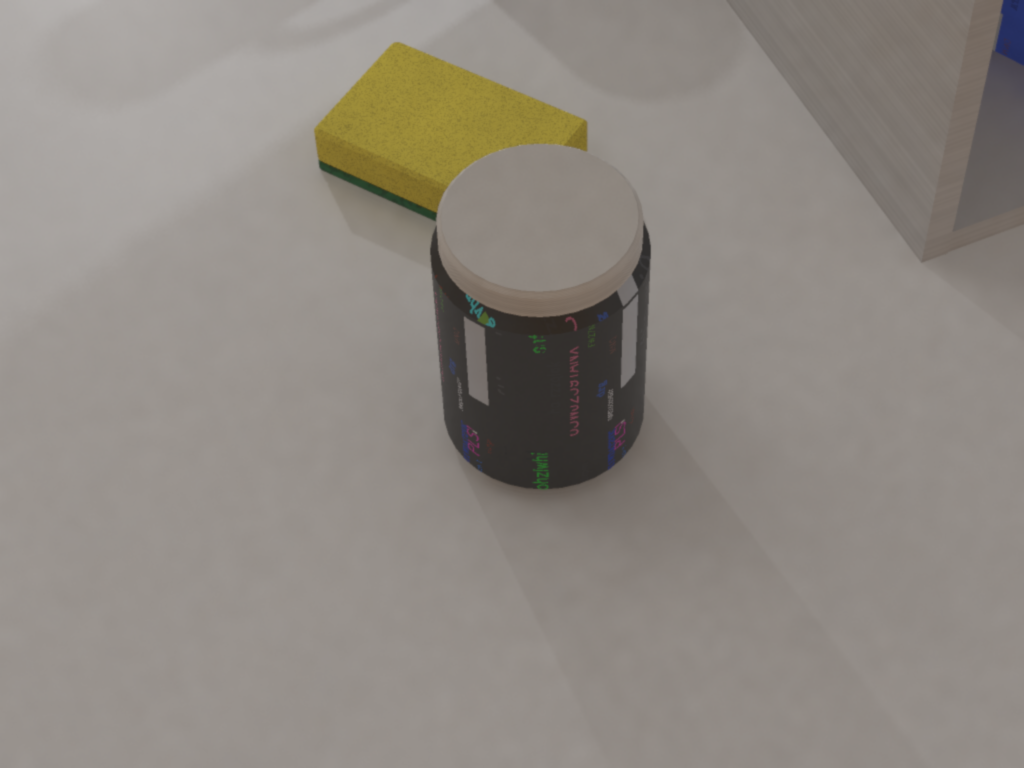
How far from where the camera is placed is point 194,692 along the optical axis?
0.842 metres

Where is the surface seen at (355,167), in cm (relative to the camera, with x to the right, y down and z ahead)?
(-7.5, -10.4, 99.7)

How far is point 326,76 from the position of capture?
3.463 feet

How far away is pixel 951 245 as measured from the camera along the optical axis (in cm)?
97.1

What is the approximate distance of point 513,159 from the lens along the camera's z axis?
0.836 meters

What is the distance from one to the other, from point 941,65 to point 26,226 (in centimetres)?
43.7

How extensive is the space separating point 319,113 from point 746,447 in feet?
0.949

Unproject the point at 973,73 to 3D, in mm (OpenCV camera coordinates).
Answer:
(196, -132, 877)

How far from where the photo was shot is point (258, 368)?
94.2 centimetres

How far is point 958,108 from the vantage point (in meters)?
0.891

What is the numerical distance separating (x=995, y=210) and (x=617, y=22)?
22.7 centimetres

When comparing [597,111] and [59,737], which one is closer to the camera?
[59,737]

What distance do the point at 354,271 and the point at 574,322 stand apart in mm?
198

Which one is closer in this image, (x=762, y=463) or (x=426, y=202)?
(x=762, y=463)

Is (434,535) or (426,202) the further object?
(426,202)

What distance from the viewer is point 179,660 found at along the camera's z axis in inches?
33.51

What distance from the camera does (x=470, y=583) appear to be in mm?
870

